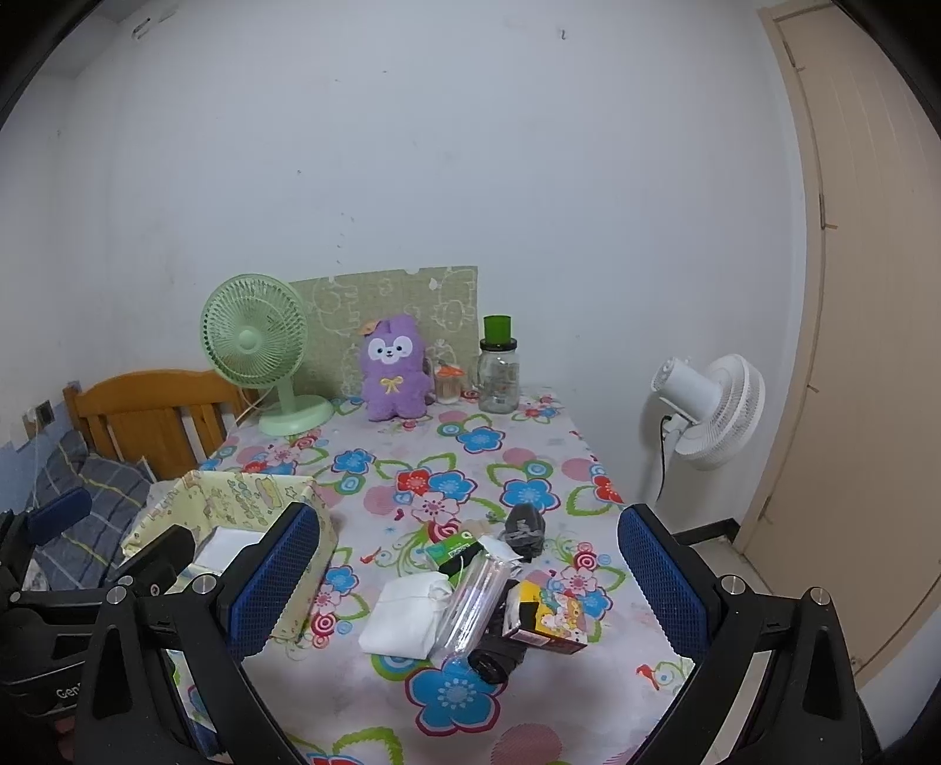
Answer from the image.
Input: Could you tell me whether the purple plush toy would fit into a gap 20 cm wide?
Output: Yes.
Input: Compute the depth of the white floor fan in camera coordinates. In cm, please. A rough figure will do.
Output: 68
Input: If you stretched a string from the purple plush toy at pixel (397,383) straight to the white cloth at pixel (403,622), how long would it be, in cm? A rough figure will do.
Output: 49
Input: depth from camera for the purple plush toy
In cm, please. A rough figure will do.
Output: 70
